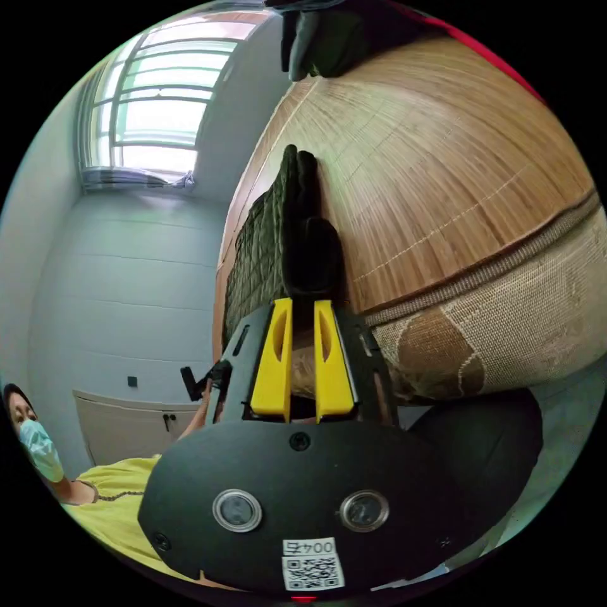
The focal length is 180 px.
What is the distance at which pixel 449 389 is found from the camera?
9.5 centimetres

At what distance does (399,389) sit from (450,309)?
0.081 meters

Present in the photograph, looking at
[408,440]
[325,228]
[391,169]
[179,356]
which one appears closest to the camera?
[408,440]

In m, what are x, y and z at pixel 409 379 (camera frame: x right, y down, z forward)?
(0.082, 0.055, 0.118)

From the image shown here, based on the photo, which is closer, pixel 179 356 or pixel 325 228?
pixel 325 228

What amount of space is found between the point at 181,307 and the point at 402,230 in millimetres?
2019

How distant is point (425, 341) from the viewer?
103 millimetres

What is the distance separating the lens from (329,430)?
48 millimetres

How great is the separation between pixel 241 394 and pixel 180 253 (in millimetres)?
2284

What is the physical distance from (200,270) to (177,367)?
42.79 inches

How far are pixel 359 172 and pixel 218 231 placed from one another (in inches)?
93.49

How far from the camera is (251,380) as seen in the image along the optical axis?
0.224ft

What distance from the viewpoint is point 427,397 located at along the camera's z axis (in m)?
0.115

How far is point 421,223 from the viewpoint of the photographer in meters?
0.105

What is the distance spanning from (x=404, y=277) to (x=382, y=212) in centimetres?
6.7

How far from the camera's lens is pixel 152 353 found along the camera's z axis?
1312mm

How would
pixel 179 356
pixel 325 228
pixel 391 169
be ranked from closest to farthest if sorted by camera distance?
pixel 391 169 < pixel 325 228 < pixel 179 356

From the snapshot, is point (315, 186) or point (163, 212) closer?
point (315, 186)

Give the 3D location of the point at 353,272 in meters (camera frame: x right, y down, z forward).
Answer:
(0.047, -0.037, 0.166)

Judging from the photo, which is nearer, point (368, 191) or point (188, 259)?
point (368, 191)

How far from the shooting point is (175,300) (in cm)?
157.6

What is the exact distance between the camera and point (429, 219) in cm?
10.0

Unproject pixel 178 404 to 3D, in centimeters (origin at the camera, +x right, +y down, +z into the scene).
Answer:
(-126.0, 95.0, 134.2)
